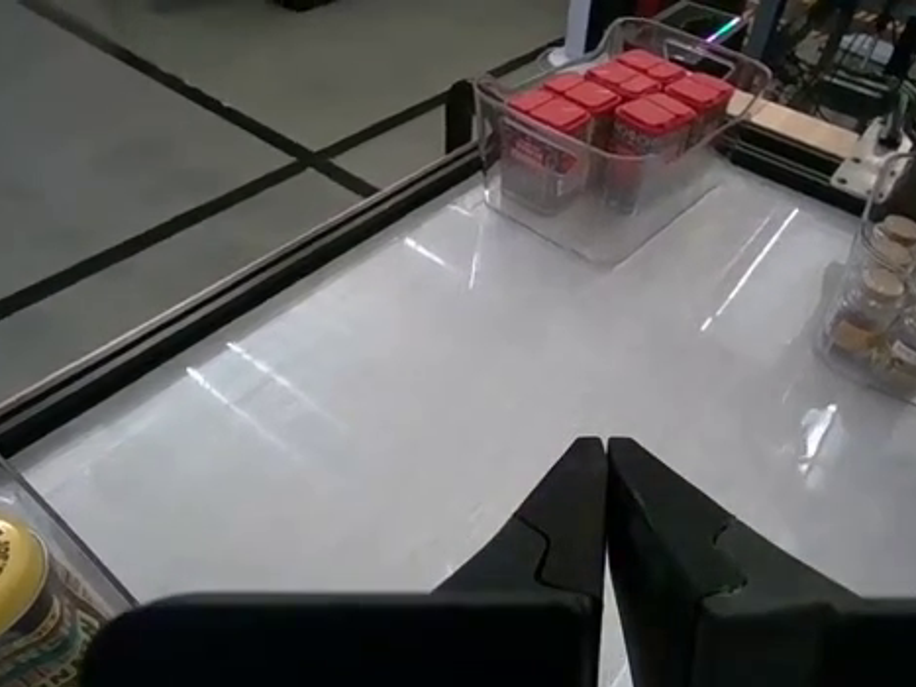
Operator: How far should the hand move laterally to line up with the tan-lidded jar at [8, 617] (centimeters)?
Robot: left 19.0
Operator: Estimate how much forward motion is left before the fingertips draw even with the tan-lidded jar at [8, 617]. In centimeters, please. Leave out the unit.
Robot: 6.9
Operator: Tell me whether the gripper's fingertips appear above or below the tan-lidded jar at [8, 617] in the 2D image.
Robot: above
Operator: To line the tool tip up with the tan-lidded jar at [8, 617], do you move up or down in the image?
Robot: down
